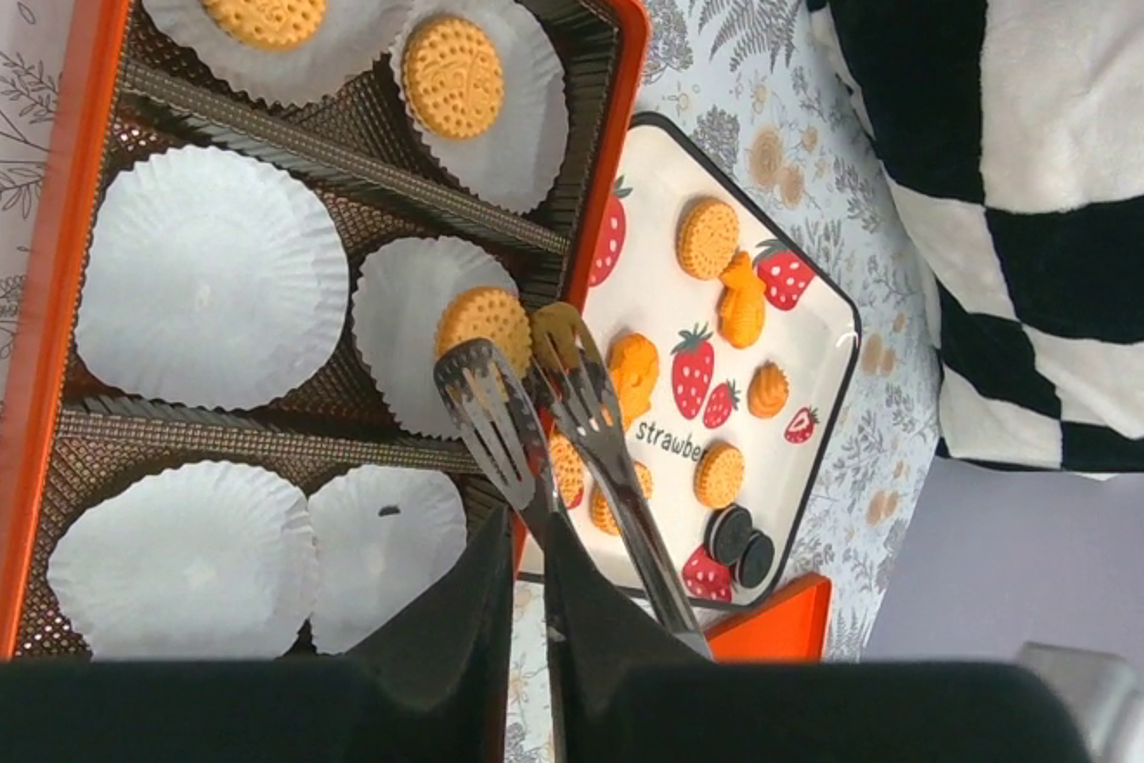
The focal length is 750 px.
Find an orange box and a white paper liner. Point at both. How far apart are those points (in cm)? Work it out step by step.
Orange box: pixel (96, 61), depth: about 20.2 cm
White paper liner: pixel (182, 564), depth: about 29.6 cm
Gap across the image: about 15.7 cm
Depth gap = 29.6 - 20.2 = 9.4 cm
Total distance = sqrt(gap across the image^2 + depth gap^2) = sqrt(15.7^2 + 9.4^2) = 18.3 cm
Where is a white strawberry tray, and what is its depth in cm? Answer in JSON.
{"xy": [652, 302], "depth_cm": 45.7}
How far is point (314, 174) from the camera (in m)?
0.27
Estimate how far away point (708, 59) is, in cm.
44.5
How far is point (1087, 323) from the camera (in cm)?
55.3
